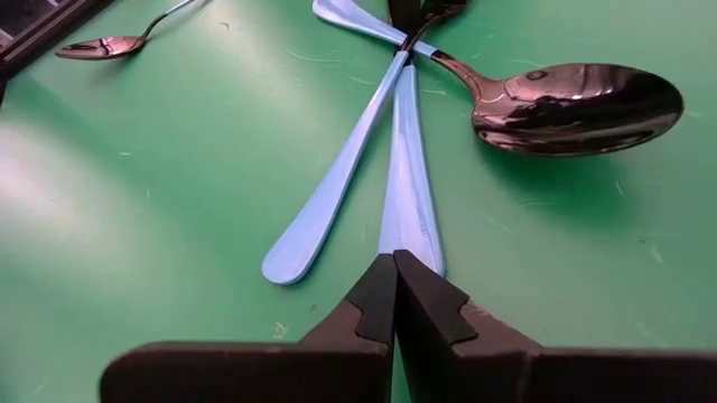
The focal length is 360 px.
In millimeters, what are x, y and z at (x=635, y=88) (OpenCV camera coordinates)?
(74, -30, 95)

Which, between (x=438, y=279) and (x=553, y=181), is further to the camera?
(x=553, y=181)

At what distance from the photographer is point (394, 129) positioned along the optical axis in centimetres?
14.5

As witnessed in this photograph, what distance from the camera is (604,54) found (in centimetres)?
13.2

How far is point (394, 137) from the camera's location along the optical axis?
5.63 inches

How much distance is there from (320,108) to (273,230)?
0.06m

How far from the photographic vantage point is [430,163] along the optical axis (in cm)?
13.5

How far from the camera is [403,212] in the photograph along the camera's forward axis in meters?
0.12

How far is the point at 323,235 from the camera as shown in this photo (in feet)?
0.42

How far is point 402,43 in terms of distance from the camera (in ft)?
0.54

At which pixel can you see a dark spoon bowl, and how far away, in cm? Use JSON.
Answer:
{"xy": [577, 106], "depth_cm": 10.0}

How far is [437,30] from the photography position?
16.9cm

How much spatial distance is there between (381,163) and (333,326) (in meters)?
0.09

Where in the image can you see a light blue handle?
(419, 252)

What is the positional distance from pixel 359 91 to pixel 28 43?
10.95 inches

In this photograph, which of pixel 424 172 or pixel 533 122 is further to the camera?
pixel 424 172

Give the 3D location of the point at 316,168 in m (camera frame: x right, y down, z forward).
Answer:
(-0.017, -0.014, 0.146)

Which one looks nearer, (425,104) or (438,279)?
(438,279)

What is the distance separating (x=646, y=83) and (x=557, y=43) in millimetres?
59
